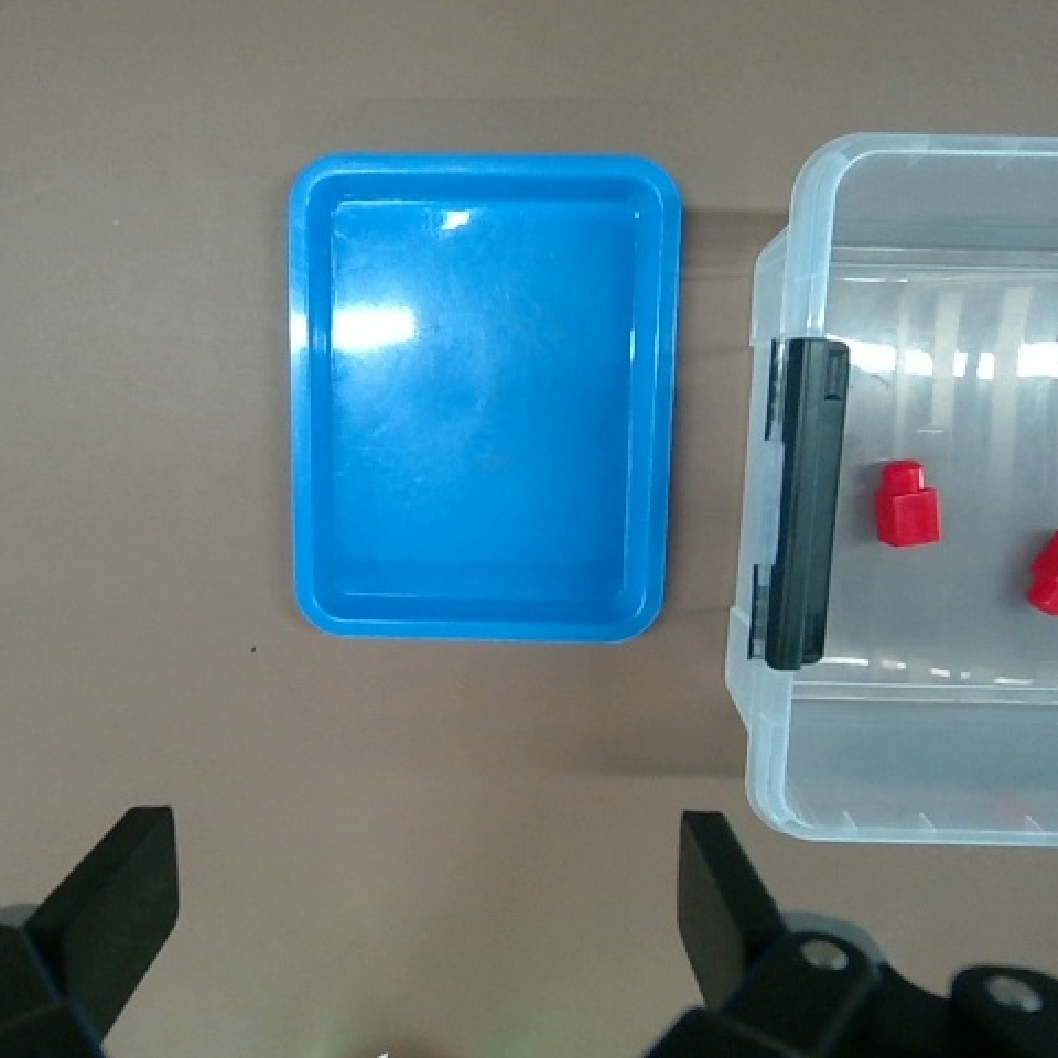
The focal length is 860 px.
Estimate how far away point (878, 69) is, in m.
0.578
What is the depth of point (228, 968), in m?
0.700
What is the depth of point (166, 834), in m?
0.149
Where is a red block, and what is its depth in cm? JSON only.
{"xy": [909, 503], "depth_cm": 58.9}
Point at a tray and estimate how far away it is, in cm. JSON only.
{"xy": [483, 400], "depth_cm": 62.0}
